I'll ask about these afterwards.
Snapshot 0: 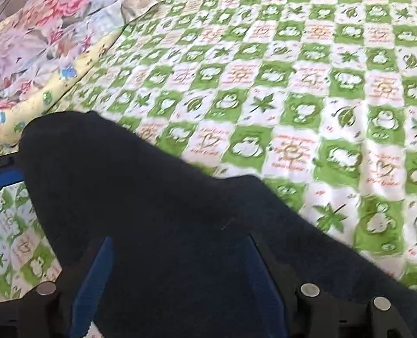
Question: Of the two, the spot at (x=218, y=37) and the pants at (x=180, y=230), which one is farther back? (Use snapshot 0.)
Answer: spot at (x=218, y=37)

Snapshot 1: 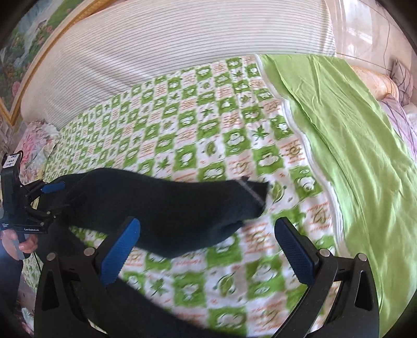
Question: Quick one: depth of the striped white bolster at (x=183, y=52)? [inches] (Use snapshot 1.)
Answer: 14.1

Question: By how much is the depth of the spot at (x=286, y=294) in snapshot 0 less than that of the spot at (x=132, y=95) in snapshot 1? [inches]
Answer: 13.7

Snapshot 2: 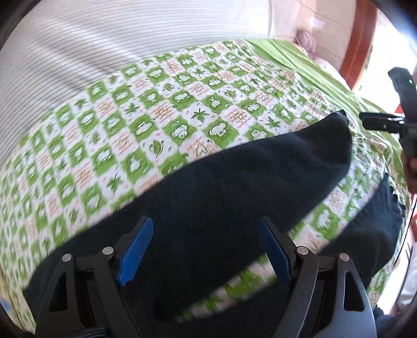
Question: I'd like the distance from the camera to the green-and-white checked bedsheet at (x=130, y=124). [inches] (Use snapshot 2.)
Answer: 9.4

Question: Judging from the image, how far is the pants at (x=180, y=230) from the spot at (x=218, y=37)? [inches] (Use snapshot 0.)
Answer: 11.1

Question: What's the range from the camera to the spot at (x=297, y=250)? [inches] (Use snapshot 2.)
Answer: 2.6

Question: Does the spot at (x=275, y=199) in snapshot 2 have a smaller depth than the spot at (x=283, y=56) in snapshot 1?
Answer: Yep

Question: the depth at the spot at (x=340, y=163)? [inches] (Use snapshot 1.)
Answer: 6.8

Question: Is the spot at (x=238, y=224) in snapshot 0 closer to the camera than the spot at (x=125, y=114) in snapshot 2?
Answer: Yep

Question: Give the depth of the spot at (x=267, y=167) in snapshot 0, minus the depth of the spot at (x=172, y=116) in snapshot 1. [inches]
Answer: -5.1

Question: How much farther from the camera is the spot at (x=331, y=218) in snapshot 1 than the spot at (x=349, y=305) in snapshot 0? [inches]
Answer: 2.7

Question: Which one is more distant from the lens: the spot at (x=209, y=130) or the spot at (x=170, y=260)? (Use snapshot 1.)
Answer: spot at (x=209, y=130)

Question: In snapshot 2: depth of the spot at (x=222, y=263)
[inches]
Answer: 5.9

